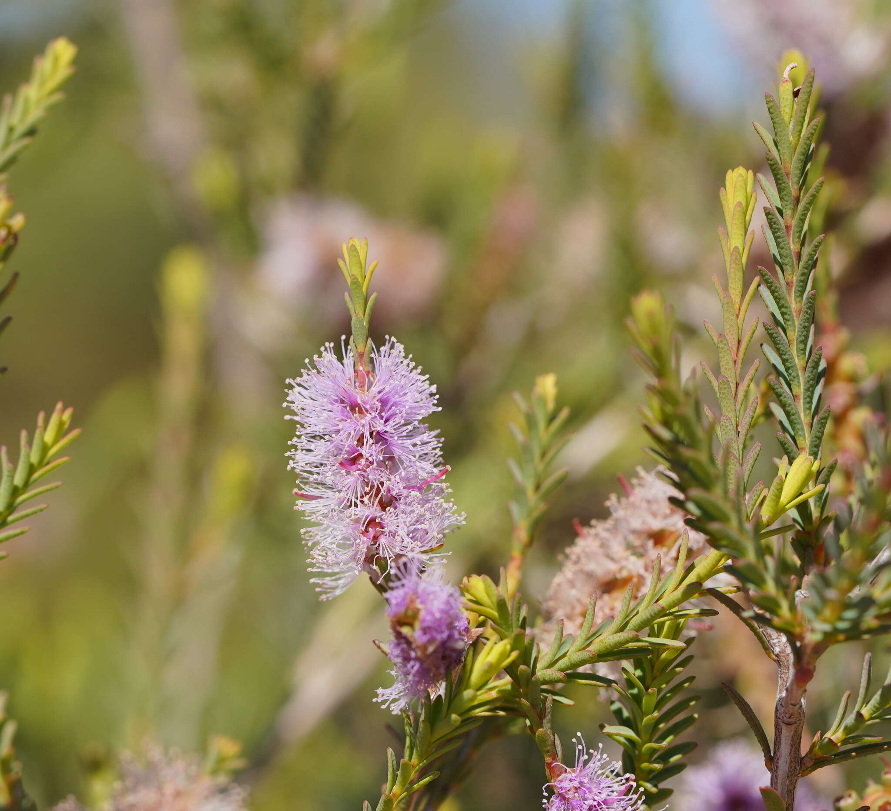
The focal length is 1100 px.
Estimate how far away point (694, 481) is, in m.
0.106
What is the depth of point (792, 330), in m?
0.123
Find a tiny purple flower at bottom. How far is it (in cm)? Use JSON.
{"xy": [421, 635], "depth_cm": 11.0}
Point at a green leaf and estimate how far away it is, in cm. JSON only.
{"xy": [749, 719], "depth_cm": 11.8}
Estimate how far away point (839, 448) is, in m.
0.162
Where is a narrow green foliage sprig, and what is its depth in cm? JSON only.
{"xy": [794, 290], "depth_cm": 12.2}
